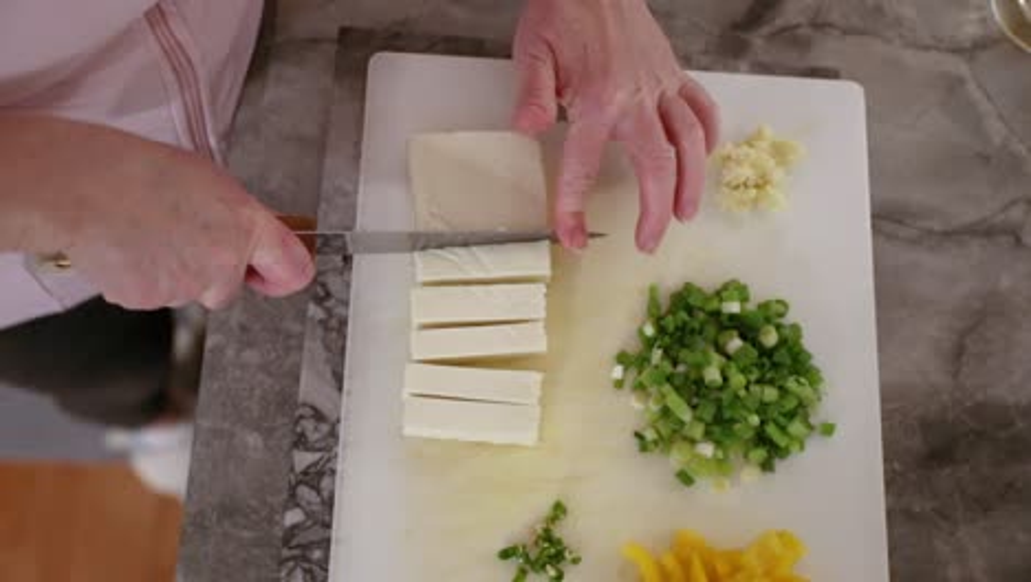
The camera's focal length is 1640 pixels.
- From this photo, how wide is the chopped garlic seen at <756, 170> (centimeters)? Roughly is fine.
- 5 cm
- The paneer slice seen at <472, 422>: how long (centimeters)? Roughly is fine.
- 7 cm
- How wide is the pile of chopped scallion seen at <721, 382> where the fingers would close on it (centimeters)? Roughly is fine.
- 11 cm
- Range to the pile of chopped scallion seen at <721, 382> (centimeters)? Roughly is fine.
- 89 cm
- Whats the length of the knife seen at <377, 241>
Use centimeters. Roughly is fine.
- 31 cm
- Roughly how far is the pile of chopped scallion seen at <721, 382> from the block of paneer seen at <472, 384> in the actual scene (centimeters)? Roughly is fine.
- 13 cm
